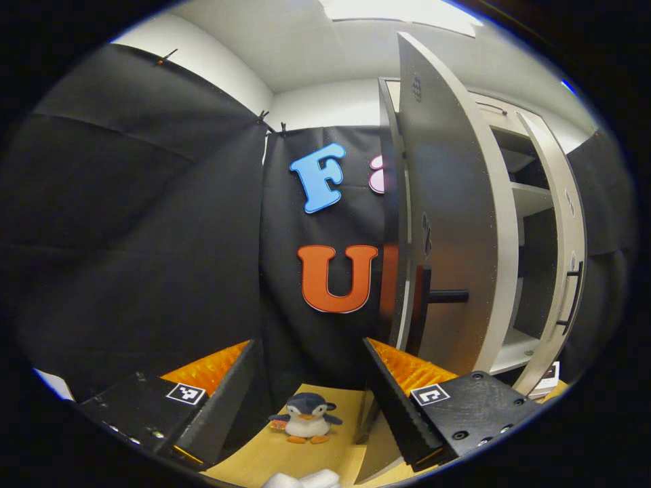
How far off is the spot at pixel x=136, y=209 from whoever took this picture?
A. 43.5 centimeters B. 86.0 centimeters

A

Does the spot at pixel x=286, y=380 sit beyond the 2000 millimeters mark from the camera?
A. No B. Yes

A

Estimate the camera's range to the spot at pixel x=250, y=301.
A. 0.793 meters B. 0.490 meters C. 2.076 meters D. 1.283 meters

A

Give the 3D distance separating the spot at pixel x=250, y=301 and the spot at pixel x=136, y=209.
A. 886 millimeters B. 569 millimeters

B

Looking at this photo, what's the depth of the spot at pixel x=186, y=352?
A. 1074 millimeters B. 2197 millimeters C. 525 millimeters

C

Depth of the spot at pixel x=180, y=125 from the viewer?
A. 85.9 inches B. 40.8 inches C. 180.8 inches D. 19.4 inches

D

